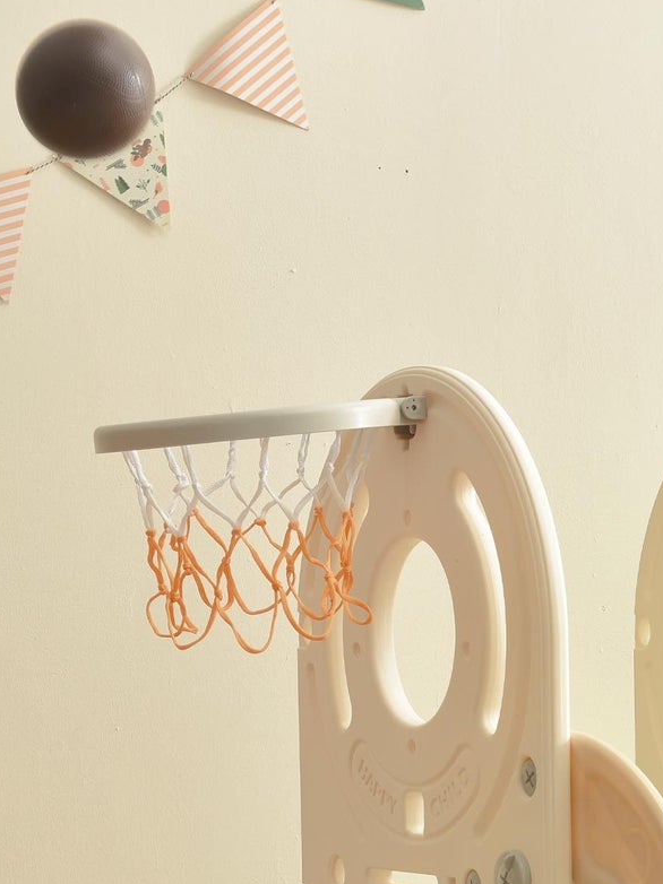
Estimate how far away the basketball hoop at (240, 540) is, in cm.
413.0
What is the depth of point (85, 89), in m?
4.198
